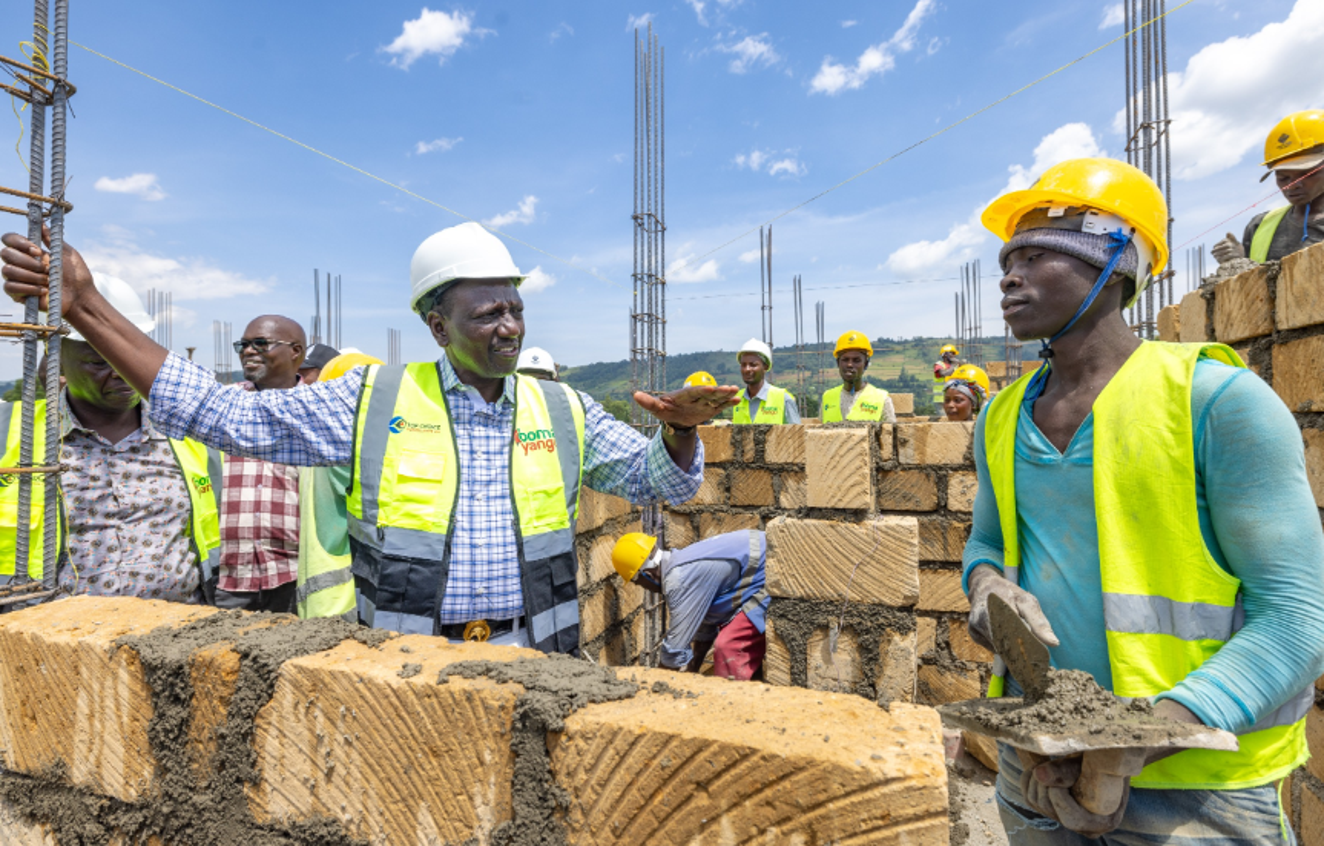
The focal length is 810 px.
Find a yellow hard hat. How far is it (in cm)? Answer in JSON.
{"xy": [1099, 197], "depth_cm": 141.2}
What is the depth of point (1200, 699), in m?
1.141
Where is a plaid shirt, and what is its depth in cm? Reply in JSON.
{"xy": [477, 447], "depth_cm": 188.3}
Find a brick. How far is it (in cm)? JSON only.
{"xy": [844, 556], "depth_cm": 204.6}
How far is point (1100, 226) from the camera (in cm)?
141.1
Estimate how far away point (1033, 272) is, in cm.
143.1
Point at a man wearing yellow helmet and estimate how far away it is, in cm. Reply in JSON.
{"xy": [704, 598], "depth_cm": 288.6}
